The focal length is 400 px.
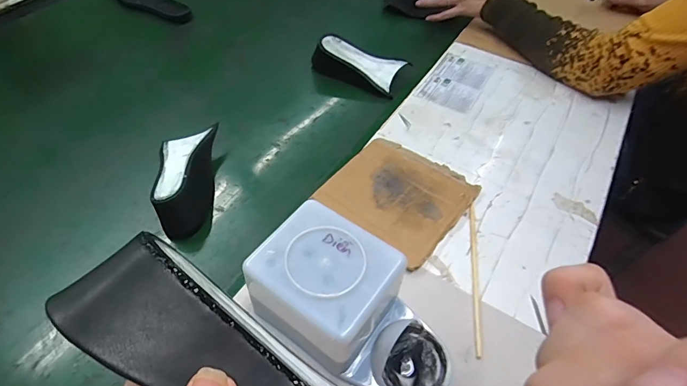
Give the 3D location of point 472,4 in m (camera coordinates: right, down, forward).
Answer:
(0.225, -0.334, 0.740)

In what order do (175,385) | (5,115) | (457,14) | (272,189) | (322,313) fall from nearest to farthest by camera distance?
(175,385), (322,313), (272,189), (5,115), (457,14)

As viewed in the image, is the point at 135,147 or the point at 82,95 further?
the point at 82,95

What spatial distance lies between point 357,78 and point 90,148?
42.1 centimetres

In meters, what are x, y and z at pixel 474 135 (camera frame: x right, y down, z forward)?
(0.187, -0.083, 0.594)

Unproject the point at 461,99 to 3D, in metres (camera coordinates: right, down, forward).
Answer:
(0.182, -0.146, 0.645)

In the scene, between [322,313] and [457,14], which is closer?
[322,313]

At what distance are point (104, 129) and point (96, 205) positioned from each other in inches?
5.50

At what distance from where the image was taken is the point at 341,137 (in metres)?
0.605

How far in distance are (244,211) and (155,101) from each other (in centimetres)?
27.1

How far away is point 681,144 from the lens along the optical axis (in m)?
0.732

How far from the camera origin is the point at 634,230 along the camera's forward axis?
884mm

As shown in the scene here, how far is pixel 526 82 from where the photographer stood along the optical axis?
2.240ft

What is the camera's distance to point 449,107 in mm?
630

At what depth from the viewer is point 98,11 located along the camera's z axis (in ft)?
2.556

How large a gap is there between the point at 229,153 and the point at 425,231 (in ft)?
0.962

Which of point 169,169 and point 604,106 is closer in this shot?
point 169,169

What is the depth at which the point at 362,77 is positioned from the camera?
661mm

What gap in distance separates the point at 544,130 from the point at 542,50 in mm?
154

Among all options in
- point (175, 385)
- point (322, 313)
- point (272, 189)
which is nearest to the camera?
point (175, 385)

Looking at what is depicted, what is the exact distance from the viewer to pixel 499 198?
518 mm

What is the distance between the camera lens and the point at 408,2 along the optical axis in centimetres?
80.4

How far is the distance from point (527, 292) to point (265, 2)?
2.502 ft
